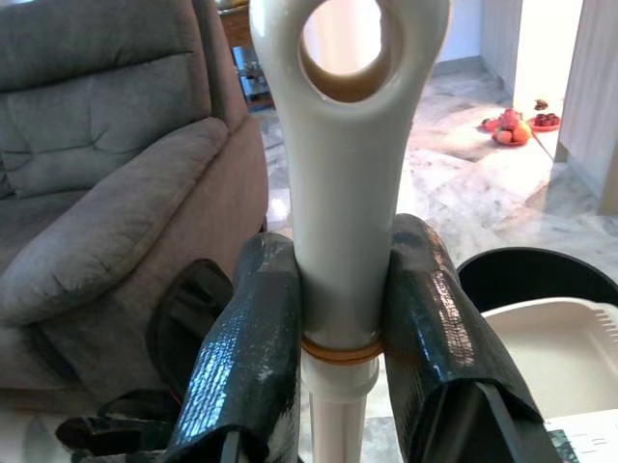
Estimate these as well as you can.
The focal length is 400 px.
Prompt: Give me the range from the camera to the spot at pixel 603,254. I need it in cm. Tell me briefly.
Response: Close to 109.4cm.

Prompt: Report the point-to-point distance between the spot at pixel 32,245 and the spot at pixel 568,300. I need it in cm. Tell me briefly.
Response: Around 81.8cm, point to point.

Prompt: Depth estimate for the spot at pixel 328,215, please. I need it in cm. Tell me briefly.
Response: Approximately 7.0cm.

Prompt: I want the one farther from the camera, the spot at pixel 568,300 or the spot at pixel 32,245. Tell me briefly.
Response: The spot at pixel 32,245, I'd say.

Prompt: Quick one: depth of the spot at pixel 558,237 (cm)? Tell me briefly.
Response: I'd estimate 118.6cm.

